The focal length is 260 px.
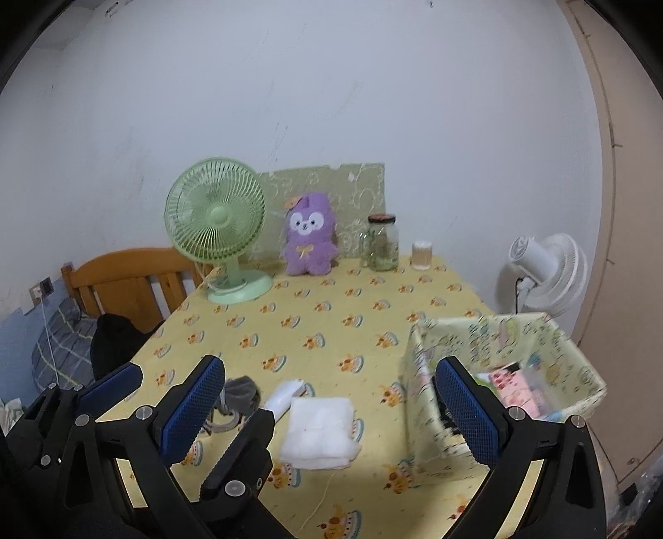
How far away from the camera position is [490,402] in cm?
7.1

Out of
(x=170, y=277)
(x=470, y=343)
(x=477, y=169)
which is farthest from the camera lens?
(x=170, y=277)

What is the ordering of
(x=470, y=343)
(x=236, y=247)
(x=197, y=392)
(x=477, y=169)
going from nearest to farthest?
(x=197, y=392)
(x=470, y=343)
(x=236, y=247)
(x=477, y=169)

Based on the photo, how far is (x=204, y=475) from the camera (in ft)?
0.65

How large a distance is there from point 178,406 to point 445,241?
816mm

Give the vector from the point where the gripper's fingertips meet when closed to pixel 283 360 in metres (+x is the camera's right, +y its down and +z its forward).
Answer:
(-0.073, 0.080, 0.252)

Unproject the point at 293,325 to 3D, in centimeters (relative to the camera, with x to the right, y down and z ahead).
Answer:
(-6.7, 7.4, 47.1)

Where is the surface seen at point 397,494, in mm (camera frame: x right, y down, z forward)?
(64, 199, 177)

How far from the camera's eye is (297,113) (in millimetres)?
596

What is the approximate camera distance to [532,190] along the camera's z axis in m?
0.65

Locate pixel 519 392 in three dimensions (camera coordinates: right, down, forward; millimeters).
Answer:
(225, 127, 222)

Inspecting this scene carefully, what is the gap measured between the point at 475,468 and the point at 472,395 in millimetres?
153

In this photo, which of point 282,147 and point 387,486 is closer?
point 387,486

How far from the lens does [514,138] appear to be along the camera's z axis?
0.58m

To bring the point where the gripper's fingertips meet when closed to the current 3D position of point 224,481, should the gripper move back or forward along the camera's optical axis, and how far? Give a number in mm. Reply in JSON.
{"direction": "back", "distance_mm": 66}

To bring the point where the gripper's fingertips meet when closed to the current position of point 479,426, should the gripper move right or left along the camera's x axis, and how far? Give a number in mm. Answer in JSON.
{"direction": "right", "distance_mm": 50}

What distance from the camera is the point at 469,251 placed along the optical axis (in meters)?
0.76

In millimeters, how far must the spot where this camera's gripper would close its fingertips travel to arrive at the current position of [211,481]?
85

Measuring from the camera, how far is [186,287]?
2.679ft

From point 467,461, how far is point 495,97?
0.94m

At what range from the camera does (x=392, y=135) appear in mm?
620

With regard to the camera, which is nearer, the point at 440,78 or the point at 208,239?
the point at 208,239

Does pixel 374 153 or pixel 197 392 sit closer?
pixel 197 392

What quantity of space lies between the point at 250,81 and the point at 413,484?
3.029 ft

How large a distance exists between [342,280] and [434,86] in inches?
25.54

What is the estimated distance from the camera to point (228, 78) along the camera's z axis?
53.3cm

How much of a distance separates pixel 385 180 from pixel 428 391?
2.078ft
